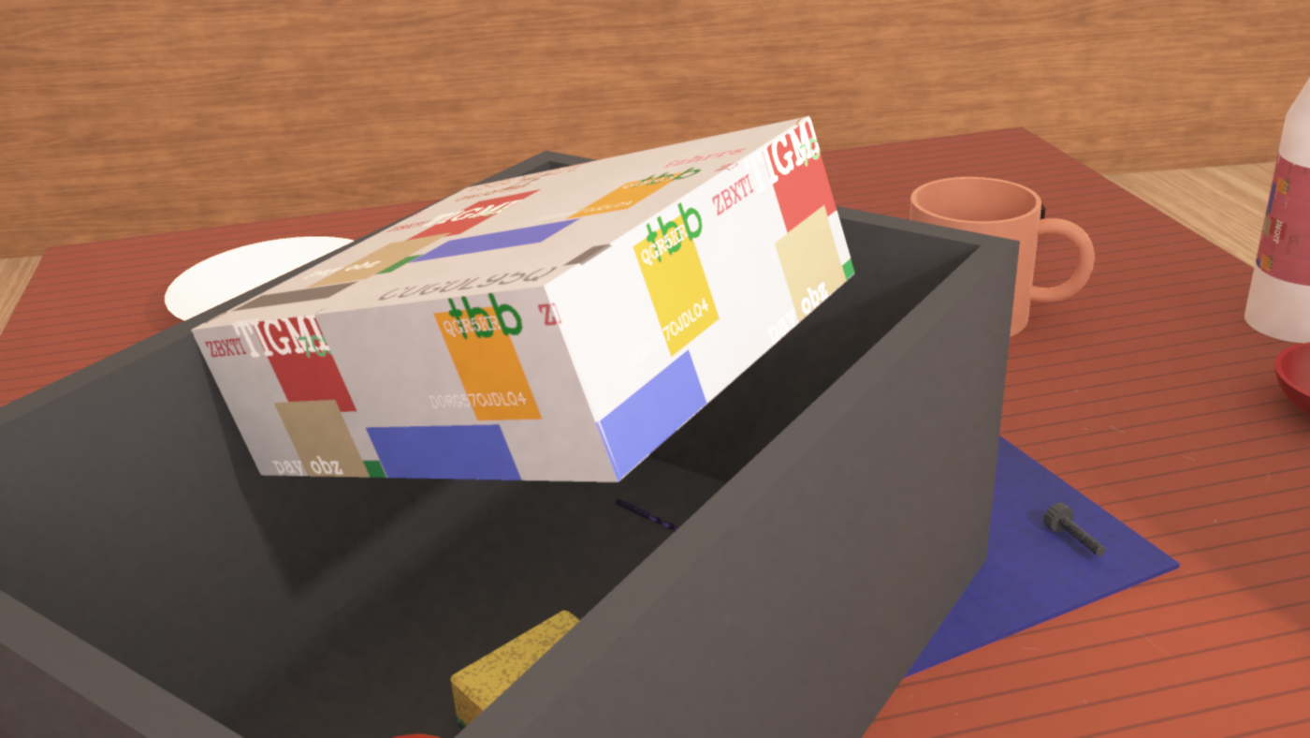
camera range to the box located at (537, 317): 36.3 centimeters
depth at the bolt located at (1064, 521): 61.4 centimeters
distance from camera to the point at (428, 31): 283.5 centimeters
closer: the point at (1306, 215) or the point at (167, 628): The point at (167, 628)
